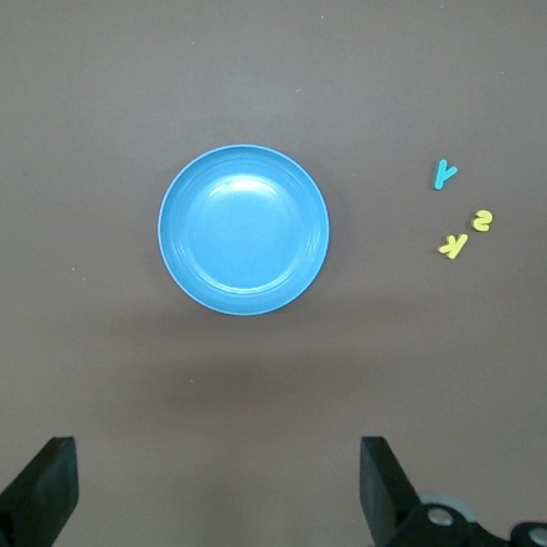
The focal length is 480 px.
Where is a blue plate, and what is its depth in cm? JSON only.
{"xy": [242, 216], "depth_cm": 56.9}
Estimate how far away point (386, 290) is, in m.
0.589
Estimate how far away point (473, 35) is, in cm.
54.4
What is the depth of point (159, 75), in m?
0.553
